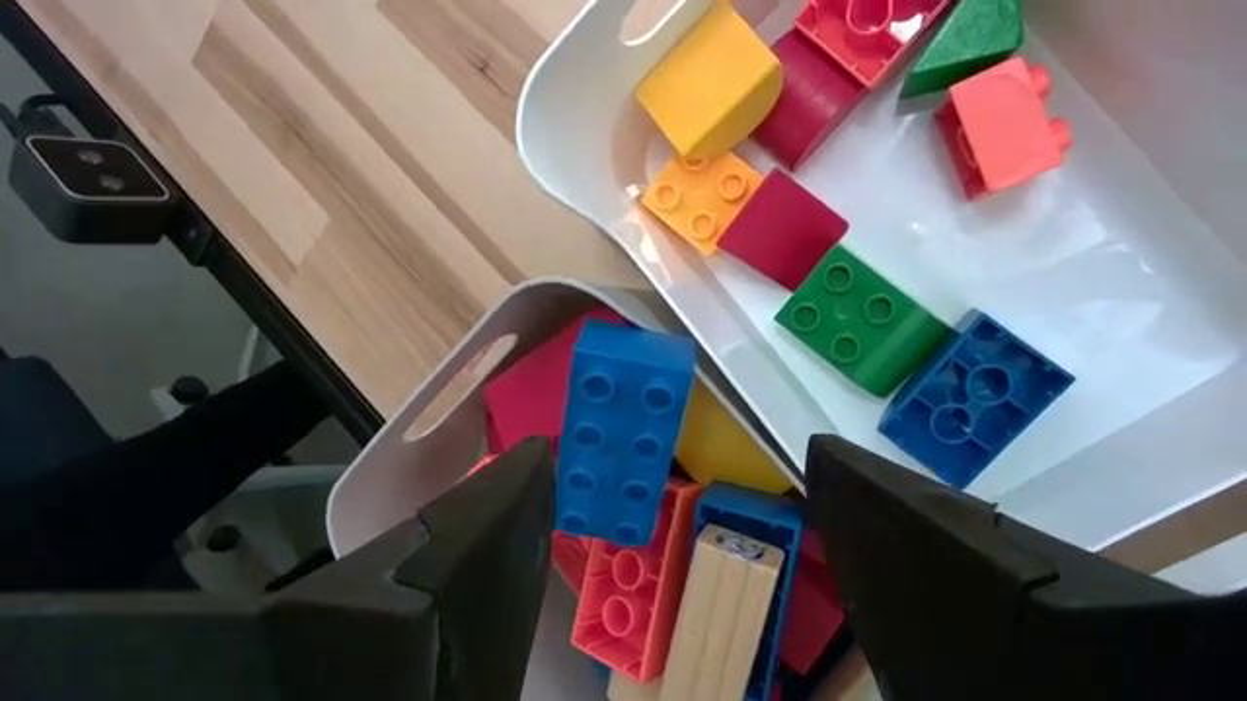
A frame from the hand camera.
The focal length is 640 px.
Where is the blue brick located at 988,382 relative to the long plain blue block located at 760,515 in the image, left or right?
right
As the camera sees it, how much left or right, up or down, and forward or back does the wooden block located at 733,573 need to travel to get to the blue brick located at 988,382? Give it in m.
right: 0.081 m, then up: 0.056 m, then forward: 0.008 m
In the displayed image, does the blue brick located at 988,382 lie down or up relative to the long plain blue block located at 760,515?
up
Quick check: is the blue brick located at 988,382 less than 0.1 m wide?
yes
